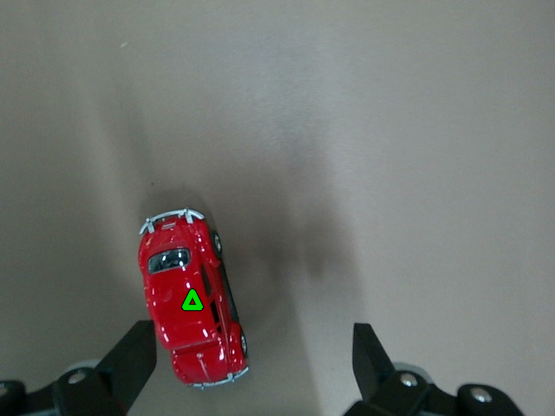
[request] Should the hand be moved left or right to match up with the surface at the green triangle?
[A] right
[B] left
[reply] [B]
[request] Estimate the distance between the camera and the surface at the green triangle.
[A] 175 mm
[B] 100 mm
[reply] [A]
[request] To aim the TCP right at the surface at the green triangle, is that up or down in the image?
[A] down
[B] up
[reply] [B]
